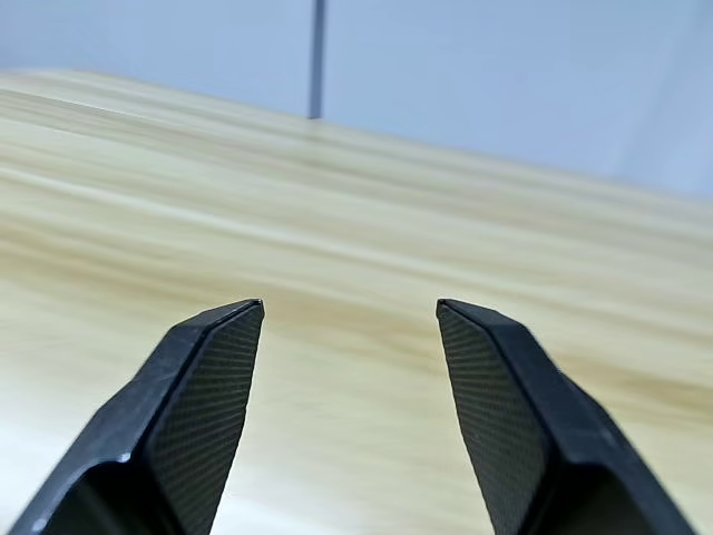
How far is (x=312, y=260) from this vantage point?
0.842 feet

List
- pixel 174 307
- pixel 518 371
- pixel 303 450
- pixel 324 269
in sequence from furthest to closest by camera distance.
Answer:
pixel 324 269, pixel 174 307, pixel 303 450, pixel 518 371

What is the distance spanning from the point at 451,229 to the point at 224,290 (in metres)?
0.229

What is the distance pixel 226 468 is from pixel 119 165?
0.384 meters

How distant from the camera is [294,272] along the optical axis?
24.1 cm

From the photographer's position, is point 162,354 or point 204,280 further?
point 204,280

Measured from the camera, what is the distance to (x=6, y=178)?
290 mm

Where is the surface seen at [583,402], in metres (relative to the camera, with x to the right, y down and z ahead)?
(0.038, 0.019, 0.057)

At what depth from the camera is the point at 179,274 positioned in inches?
8.70

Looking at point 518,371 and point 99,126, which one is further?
point 99,126

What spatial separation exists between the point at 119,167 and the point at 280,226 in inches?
7.72

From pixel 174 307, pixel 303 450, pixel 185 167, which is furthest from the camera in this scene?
pixel 185 167

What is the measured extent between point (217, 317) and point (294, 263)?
176 mm

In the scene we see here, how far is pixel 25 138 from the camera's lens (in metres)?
0.368

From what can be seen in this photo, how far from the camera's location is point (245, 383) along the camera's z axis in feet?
0.299

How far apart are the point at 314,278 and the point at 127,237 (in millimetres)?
140

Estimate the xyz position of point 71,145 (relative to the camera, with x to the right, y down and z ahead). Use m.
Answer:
(-0.318, -0.158, 0.375)

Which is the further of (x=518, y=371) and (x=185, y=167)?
(x=185, y=167)

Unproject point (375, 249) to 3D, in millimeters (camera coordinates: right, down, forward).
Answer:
(16, -32, 285)

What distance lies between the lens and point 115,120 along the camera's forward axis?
472mm

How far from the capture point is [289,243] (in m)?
0.273

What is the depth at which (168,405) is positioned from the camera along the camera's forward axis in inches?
2.21
